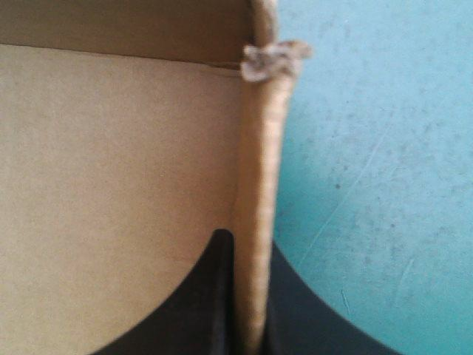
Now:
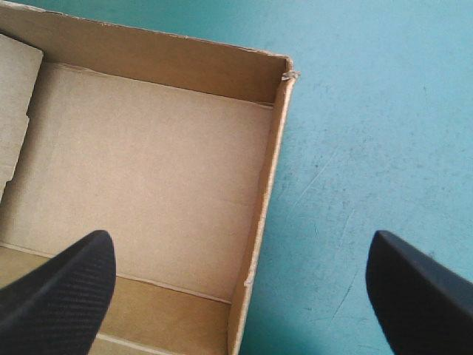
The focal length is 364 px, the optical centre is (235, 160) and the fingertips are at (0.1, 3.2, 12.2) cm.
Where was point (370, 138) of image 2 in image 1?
[439, 123]
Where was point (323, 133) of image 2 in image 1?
[346, 122]
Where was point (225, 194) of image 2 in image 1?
[173, 249]
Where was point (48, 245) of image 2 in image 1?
out of view
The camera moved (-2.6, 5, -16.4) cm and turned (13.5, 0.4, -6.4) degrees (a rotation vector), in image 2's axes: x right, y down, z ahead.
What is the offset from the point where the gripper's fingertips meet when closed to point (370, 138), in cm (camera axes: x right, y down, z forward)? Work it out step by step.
Match in image 1: (439, 123)
Lens distortion: small
With the camera's turn undone = (439, 123) rotated by (-13.5, -0.4, 6.4) degrees = (436, 232)
Shift in y = 232 - 138 = 94 px
Pixels from centre = 232 - 160 = 72 px
Depth = (focal length * move down - pixels from centre * move ahead) / shift = (364 * 5 - 72 * (-16.4)) / 94 = (1820 - (-1180.8)) / 94 = 3000.8 / 94 = 31.9 cm
Right of the camera = (x - centre x) * depth / focal length = (370 - 235) * 31.9 / 364 = 11.8 cm
Down from the camera = (y - centre y) * depth / focal length = (138 - 160) * 31.9 / 364 = -1.9 cm
Offset = (right, down, depth) - fingertips = (11.8, -1.9, 31.9) - (0.1, 3.2, 12.2) = (11.7, -5.1, 19.7) cm
Between the fingers? no
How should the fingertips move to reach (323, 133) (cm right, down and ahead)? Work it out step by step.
Match in image 1: (346, 122)
Lens distortion: small
With the camera's turn undone = (346, 122) rotated by (-13.5, -0.4, 6.4) degrees = (343, 221)
Shift in y = 221 - 133 = 88 px
Pixels from centre = 221 - 160 = 61 px
Depth = (focal length * move down - pixels from centre * move ahead) / shift = (364 * 5 - 61 * (-16.4)) / 88 = (1820 - (-1000.4)) / 88 = 2820.4 / 88 = 32.1 cm
Right of the camera = (x - centre x) * depth / focal length = (323 - 235) * 32.1 / 364 = 7.8 cm
Down from the camera = (y - centre y) * depth / focal length = (133 - 160) * 32.1 / 364 = -2.4 cm
Offset = (right, down, depth) - fingertips = (7.8, -2.4, 32.1) - (0.1, 3.2, 12.2) = (7.7, -5.6, 19.9) cm
Between the fingers? no
